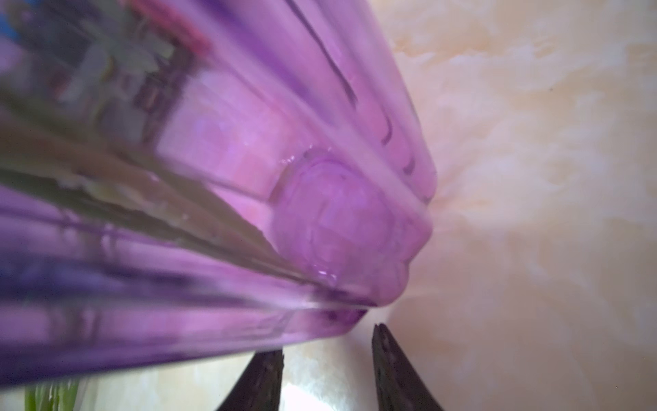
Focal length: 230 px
Which is at less depth: the spot at (555, 224) or the spot at (396, 386)?
the spot at (396, 386)
Estimate the distance between the camera and the spot at (542, 342).
7.9 cm
Depth reading at the spot at (531, 38)?
10.1 cm
I want to know how far the spot at (559, 167) is from the camera.
8.8 cm
What is the depth value of the spot at (596, 362)?
7.3 cm
